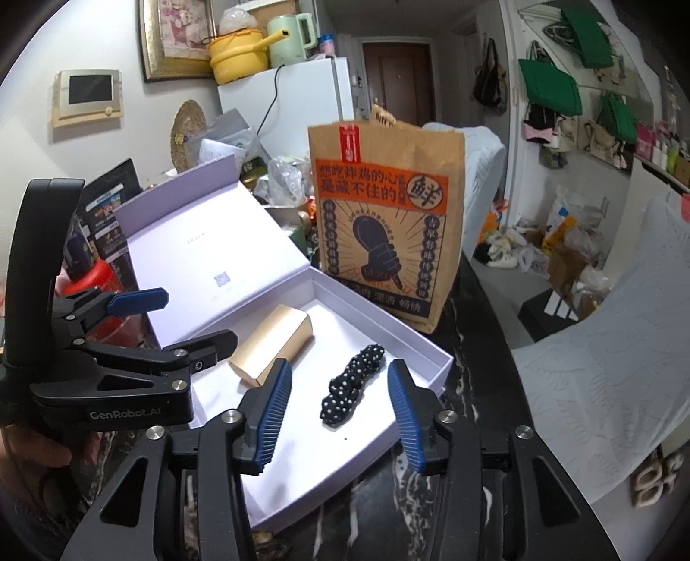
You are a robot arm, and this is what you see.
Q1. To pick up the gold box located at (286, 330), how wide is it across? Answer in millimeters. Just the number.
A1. 53

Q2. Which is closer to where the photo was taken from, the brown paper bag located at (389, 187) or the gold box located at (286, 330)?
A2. brown paper bag

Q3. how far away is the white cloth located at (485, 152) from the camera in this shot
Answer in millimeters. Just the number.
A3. 385

